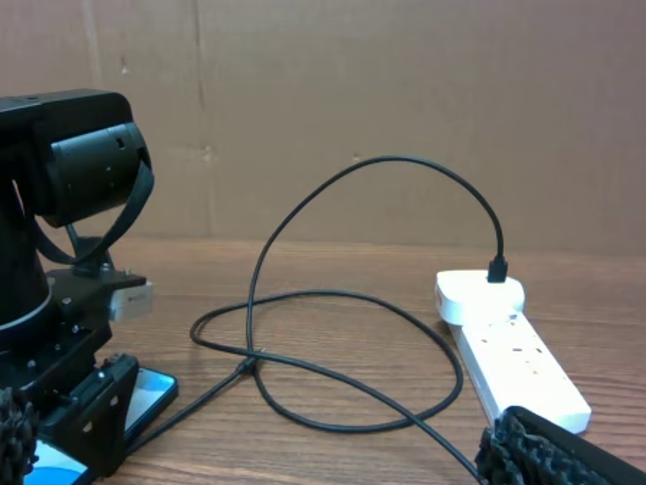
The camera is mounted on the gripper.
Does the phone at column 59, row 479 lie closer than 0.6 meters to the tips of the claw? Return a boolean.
True

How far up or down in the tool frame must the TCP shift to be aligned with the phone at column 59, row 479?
0.176 meters down

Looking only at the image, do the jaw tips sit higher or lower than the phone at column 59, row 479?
Higher

